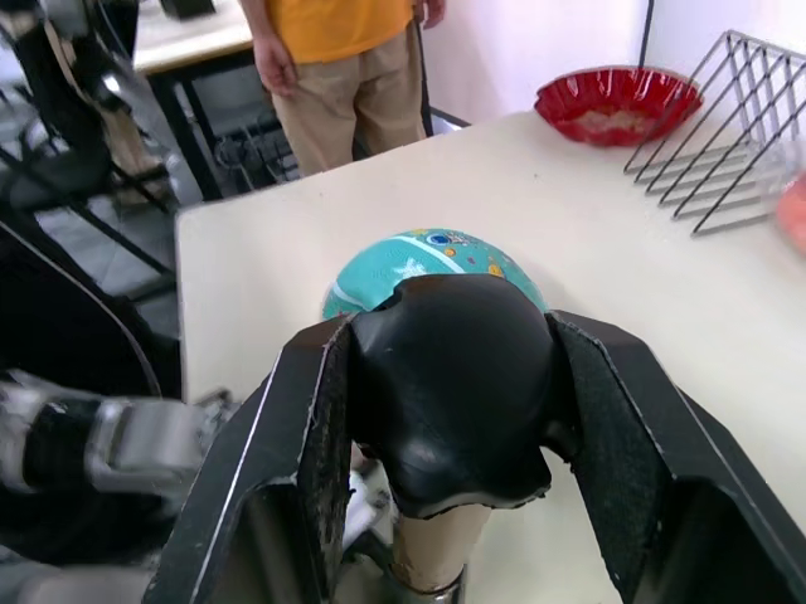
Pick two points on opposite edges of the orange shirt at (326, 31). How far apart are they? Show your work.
Real size ≈ 27.0 cm
Edges: (276, 31), (402, 31)
Apparent size = 402 - 276 = 126 px
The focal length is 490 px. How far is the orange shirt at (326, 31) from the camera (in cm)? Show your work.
Depth = focal length × real size / apparent size = 490 × 27.0 / 126 = 105.0 cm
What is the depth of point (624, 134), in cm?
65.3
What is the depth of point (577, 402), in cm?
8.2
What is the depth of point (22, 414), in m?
0.326
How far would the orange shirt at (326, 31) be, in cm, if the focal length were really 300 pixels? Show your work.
Depth = focal length × real size / apparent size = 300 × 27.0 / 126 = 64.3 cm
